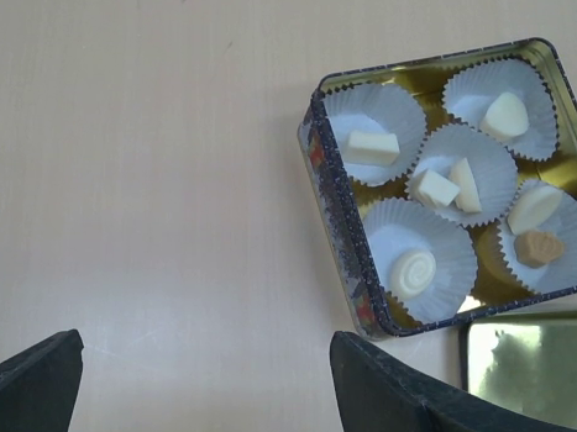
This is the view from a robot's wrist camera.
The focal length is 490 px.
Input: Check whether the width of the cream swirl disc at pixel 412,274 is under 40 mm. True or false?
Output: true
Input: how far is the cream-white chocolate at pixel 505,121 from the small tan chocolate at pixel 538,249 in real life
I need it in mm.
Output: 94 mm
